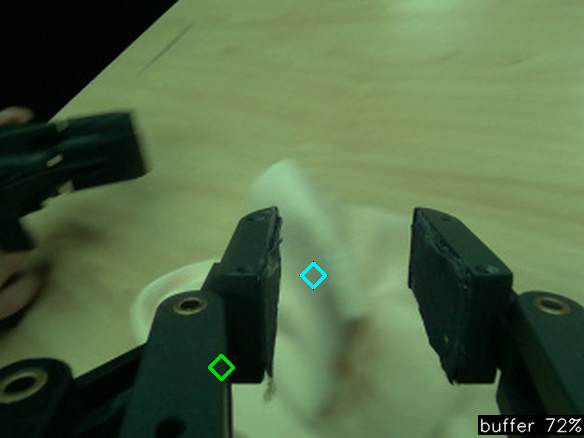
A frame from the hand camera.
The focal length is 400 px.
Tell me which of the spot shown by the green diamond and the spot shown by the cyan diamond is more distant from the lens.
the spot shown by the cyan diamond
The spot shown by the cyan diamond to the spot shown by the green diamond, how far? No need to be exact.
0.13 m
